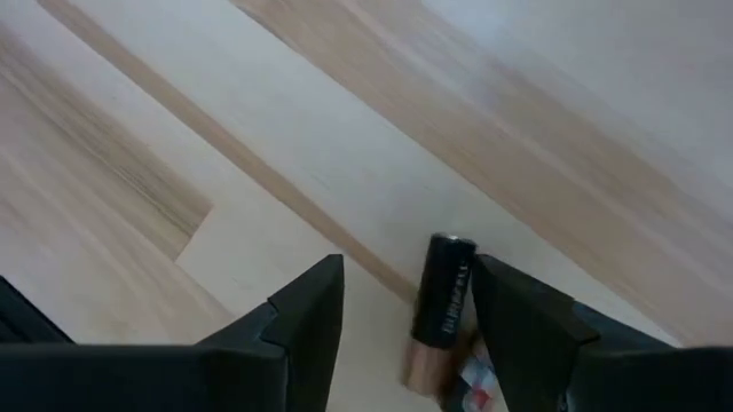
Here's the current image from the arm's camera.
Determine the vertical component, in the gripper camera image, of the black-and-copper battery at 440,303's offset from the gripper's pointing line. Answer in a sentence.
Shift 1.3 centimeters down to line up.
